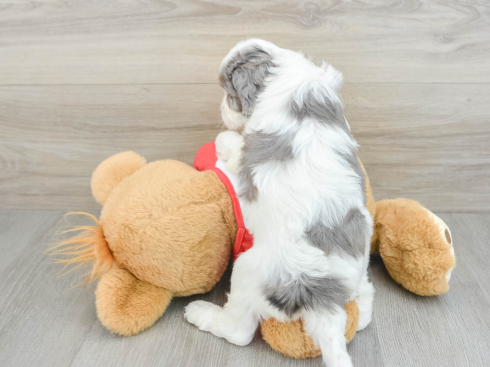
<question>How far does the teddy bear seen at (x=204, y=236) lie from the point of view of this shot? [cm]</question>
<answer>49.6</answer>
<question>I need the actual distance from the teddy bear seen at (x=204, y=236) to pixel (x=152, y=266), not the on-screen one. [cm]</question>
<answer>6.0</answer>
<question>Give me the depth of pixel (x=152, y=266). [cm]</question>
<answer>49.7</answer>
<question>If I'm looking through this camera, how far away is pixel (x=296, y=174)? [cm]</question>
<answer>44.2</answer>
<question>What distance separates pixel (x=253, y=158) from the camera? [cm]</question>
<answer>45.6</answer>
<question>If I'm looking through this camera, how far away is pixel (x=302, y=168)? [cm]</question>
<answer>44.3</answer>
